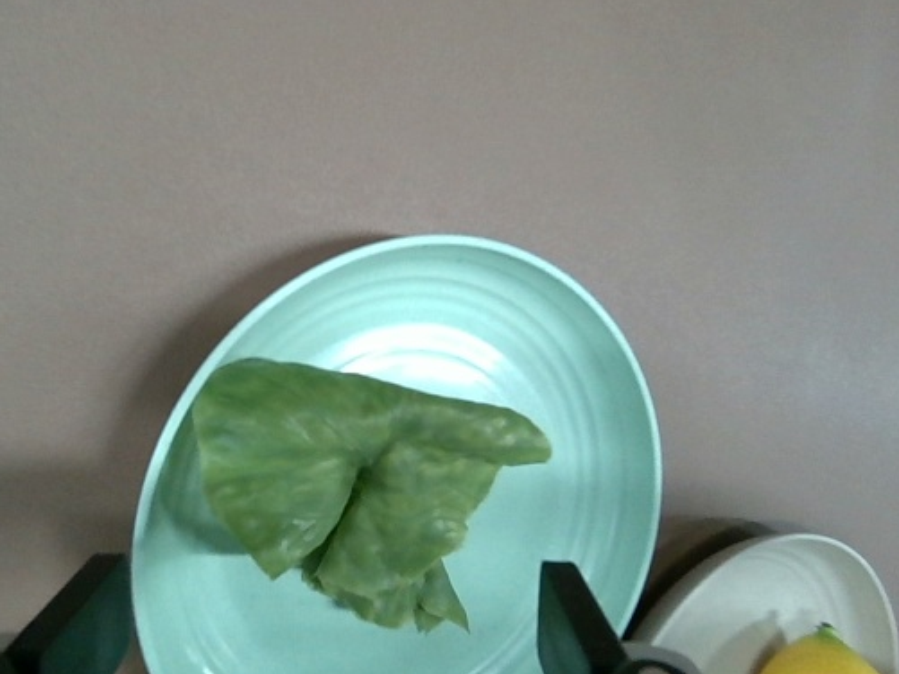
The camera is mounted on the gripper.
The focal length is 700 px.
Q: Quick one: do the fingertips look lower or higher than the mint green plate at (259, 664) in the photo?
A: Higher
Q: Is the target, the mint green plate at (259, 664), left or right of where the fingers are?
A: Left
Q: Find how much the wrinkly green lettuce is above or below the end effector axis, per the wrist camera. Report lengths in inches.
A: 0.3in up
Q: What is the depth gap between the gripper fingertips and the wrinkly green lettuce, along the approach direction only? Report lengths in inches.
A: About 2.5in
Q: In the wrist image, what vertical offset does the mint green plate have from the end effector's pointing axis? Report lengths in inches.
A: 2.2in down
